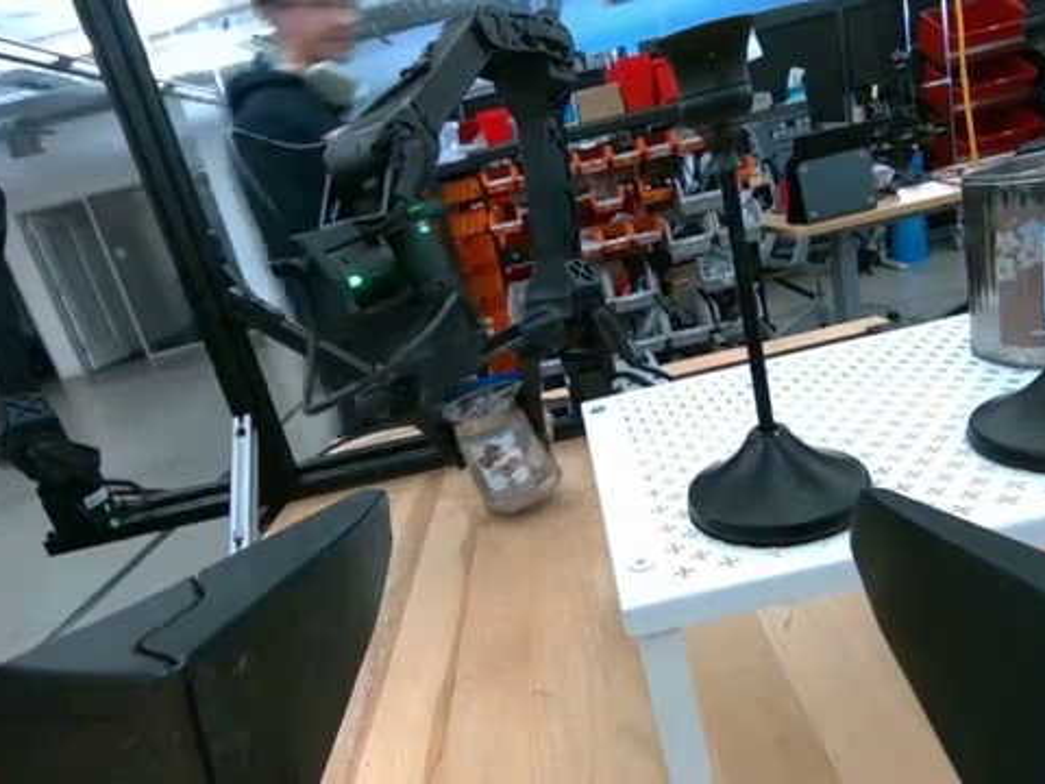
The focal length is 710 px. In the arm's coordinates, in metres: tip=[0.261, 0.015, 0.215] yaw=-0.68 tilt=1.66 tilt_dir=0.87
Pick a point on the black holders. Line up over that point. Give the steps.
Black holders: at (776, 480)
Going straight down, the gripper lands: below the picture
Error right in the picture ≈ 0.056 m
Error up in the picture ≈ 0.139 m
Picture right, in the arm's axes = (cos(yaw), sin(yaw)) = (cos(-0.68), sin(-0.68)) = (0.778, -0.629)
Picture up, in the arm's axes = (-sin(yaw), cos(yaw)) = (0.629, 0.778)
Move = error right * picture right + error up * picture up = 0.056 * (0.778, -0.629) + 0.139 * (0.629, 0.778) = (0.131, 0.073) m
Target = tip + move = (0.261, 0.015) + (0.131, 0.073) = (0.392, 0.088) m
Distance to move = sqrt(0.131^2 + 0.073^2) = 0.150 m
Lined up already (within 0.02 m)? 0.150 >= 0.02, so no
